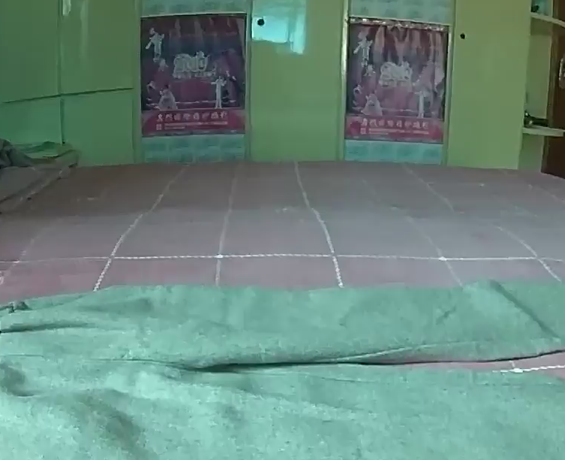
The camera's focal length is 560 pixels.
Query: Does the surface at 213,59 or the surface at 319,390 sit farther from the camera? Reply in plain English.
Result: In this photo, of the surface at 213,59 and the surface at 319,390, the more distant one is the surface at 213,59.
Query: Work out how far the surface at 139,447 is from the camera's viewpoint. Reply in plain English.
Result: The image puts the surface at 139,447 at a depth of 1.1 feet.
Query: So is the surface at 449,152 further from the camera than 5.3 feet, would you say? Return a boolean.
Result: true
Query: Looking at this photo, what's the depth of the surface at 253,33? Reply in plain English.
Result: In camera coordinates, the surface at 253,33 has a depth of 6.3 feet.
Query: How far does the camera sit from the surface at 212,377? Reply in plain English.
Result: The z-distance from the camera to the surface at 212,377 is 1.4 feet.
